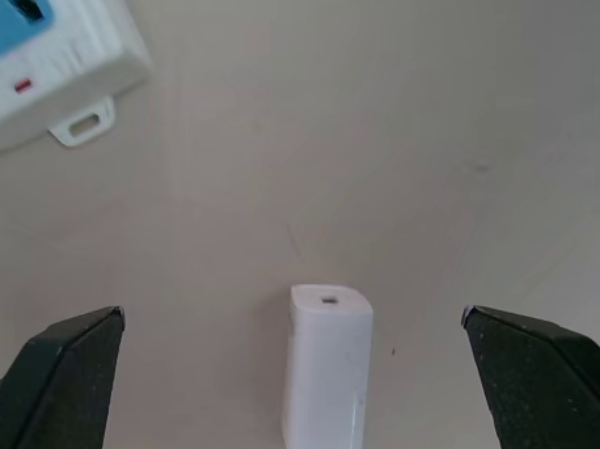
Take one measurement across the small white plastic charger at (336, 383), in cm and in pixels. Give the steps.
Actual span: about 2.5 cm
Edge pixels: (286, 380), (368, 386)
Span in the image = sqrt((368 - 286)^2 + (386 - 380)^2) = 82 px
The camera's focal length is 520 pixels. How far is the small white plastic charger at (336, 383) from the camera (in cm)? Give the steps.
Distance = focal length * actual span / span in the image = 520 * 2.5 / 82 = 15.9 cm
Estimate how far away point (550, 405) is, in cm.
7.6
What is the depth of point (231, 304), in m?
0.183
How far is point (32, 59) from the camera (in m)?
0.135
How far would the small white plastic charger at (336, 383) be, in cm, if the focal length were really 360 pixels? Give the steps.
Distance = focal length * actual span / span in the image = 360 * 2.5 / 82 = 11.0 cm
